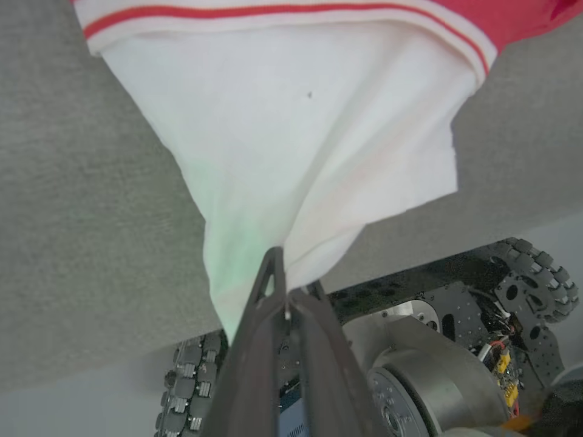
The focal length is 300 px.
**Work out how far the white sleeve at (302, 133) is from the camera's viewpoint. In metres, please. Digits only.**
0.118

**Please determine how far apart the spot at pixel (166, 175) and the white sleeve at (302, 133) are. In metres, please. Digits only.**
0.065

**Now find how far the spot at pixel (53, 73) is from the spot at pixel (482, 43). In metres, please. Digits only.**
0.184

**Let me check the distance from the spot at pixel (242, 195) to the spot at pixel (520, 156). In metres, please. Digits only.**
0.167

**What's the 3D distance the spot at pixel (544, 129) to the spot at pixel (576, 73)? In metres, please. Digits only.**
0.038

